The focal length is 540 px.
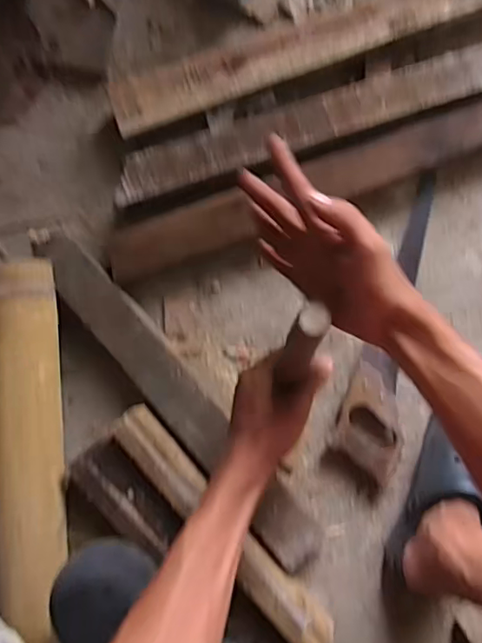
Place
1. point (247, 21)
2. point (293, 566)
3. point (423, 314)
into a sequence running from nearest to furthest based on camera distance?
point (423, 314)
point (293, 566)
point (247, 21)

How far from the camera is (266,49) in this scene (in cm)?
71.1

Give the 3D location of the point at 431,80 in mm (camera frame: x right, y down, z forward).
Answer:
(257, -325, 678)

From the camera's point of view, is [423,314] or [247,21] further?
[247,21]

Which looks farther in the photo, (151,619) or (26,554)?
(26,554)

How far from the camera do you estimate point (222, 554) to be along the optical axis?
41.4 centimetres

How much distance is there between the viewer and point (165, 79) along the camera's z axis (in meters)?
0.730

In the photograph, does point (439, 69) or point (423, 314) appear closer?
point (423, 314)

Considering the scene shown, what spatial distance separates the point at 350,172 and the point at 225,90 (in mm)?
197

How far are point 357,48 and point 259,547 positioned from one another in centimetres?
65.5

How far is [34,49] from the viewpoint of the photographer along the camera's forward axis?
776 millimetres

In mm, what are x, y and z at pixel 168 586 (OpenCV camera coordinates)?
(-43, 179, 394)

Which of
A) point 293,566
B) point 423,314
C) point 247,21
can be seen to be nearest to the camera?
point 423,314

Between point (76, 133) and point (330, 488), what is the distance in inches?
23.15

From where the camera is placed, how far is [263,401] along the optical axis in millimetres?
462

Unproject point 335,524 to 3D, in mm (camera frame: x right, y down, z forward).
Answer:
(131, 263, 711)

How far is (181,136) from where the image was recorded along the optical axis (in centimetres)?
73.7

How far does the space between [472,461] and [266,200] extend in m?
0.250

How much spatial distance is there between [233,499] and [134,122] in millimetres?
511

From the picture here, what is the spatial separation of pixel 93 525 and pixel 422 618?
1.433ft

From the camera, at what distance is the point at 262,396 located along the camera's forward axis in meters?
0.464

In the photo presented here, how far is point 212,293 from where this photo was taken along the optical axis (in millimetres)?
745

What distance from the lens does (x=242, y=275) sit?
0.738 meters
